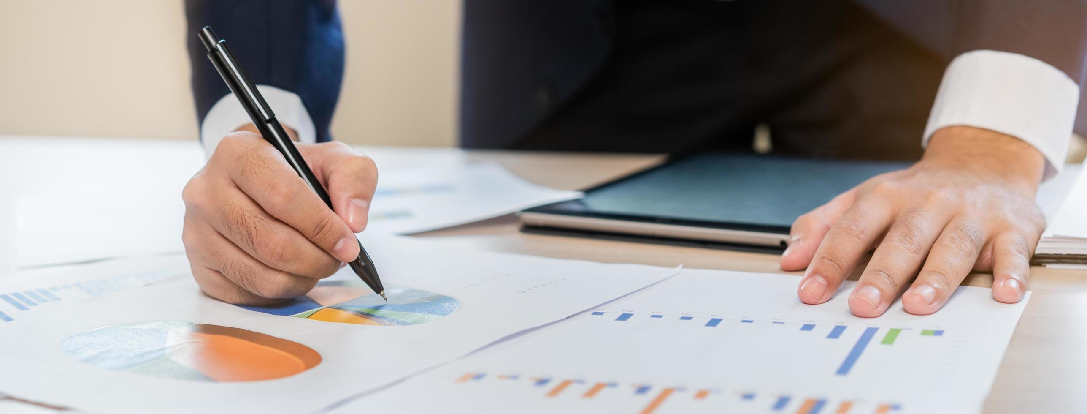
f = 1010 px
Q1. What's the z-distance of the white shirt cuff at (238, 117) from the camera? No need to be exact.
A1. Approximately 57 cm.

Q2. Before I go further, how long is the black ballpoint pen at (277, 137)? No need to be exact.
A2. Approximately 13 cm.

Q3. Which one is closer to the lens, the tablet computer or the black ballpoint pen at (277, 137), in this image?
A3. The black ballpoint pen.

